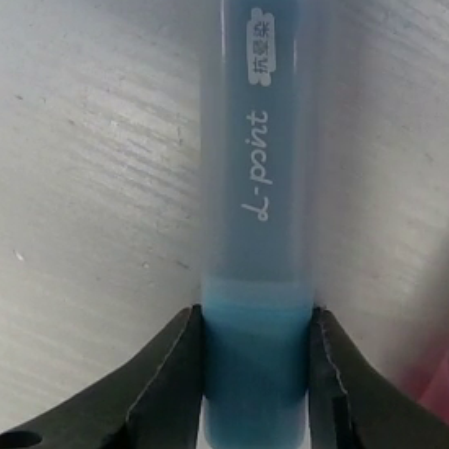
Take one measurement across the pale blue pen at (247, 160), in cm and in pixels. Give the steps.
Actual span ≈ 2.2 cm
Endpoints: (201, 160), (314, 162)
Apparent span = √((314 - 201)² + (162 - 160)²) = 113 px
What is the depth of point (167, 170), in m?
0.14
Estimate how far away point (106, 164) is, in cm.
13.6
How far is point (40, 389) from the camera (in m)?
0.16
